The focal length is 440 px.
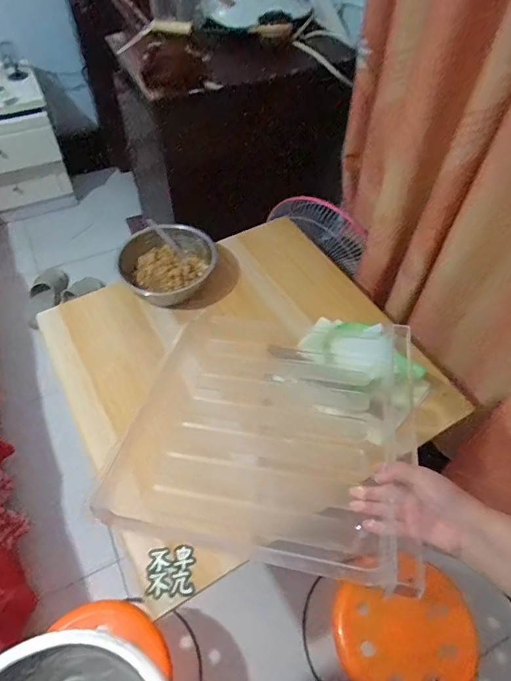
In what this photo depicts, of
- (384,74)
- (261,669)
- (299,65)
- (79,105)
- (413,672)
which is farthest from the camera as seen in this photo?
(79,105)

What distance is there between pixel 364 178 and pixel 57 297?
3.766ft

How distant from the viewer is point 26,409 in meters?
1.442

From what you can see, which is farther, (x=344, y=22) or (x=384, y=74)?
(x=344, y=22)

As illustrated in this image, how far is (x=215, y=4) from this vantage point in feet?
4.132

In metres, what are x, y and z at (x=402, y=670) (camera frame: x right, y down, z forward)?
(0.279, 0.626, 0.838)

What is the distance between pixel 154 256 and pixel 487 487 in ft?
3.165

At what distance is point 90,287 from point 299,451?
1.336 metres

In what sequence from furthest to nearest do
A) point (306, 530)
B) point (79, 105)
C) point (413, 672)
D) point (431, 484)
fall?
point (79, 105) > point (413, 672) > point (306, 530) > point (431, 484)

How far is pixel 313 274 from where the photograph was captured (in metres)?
1.104

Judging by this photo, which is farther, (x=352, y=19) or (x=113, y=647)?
(x=352, y=19)

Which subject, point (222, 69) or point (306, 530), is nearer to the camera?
point (306, 530)

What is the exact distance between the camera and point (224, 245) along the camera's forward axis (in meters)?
1.144

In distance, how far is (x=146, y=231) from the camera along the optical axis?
41.94 inches

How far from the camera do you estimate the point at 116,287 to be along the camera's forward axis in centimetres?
105.1

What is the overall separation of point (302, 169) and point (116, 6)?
2.597 feet

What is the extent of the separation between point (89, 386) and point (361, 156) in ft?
3.001

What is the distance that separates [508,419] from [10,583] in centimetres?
113.9

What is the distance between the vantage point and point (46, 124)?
67.63 inches

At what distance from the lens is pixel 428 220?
3.227ft

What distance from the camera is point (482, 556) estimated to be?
0.405 meters

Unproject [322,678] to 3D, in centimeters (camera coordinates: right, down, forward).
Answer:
(16.2, 81.5, 106.2)

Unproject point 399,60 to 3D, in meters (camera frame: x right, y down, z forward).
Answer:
(0.291, -0.567, 0.893)
